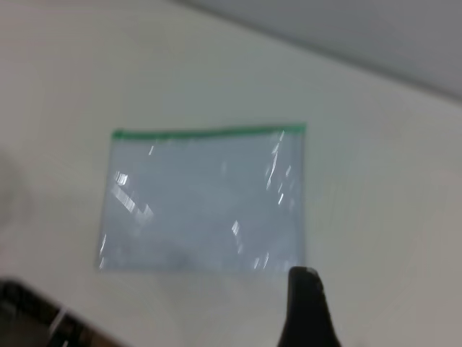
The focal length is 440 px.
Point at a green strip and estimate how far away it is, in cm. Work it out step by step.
Location: (119, 134)
Opposite edges: (112, 135), (304, 129)
Span in the image = sqrt((304 - 112)^2 + (135 - 129)^2) = 192 px
Physical span: about 32.7 cm
Distance = focal length * physical span / span in the image = 440 * 32.7 / 192 = 74.9 cm
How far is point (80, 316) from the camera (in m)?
0.650
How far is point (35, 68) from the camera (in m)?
0.840
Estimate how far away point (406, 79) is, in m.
0.722
